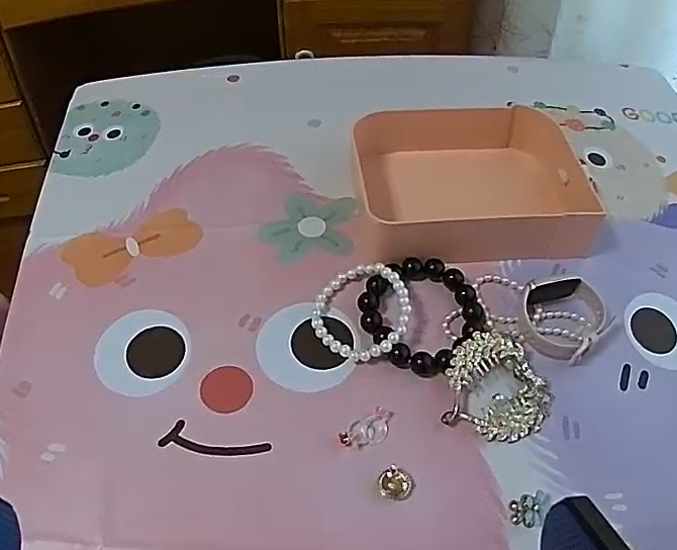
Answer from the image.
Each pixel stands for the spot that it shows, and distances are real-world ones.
how far is it the spot at column 49, row 196 to the spot at column 119, row 27 90.6cm
What's the depth to the empty peach box at pixel column 475, row 182? 50.6cm
Tell me: the spot at column 357, row 354 or the spot at column 135, row 120, which is nearer the camera? The spot at column 357, row 354
The spot at column 135, row 120 is how far from the empty peach box at pixel column 475, row 182? 31.8cm
Distance of the spot at column 471, row 136 from the lens? 51.9cm
What's the z-distance of the spot at column 49, row 196 from the camera? 49.9cm
what is distance between the spot at column 447, row 461 and the spot at column 471, row 136 28.5cm
Can you tell me which is farther away, the spot at column 244, row 117 or the spot at column 447, row 461? The spot at column 244, row 117
